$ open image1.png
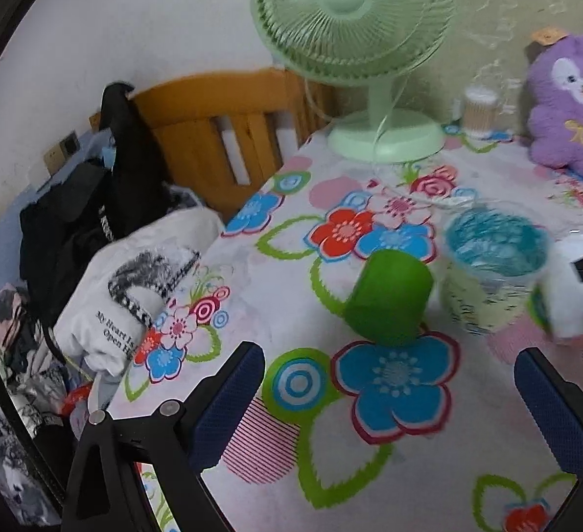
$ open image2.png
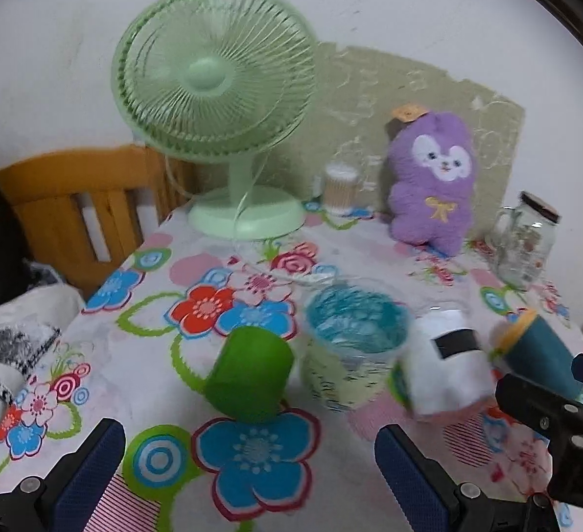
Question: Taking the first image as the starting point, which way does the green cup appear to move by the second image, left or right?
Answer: Left

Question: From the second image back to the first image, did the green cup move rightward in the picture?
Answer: Yes

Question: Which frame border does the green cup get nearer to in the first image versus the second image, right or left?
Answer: Right

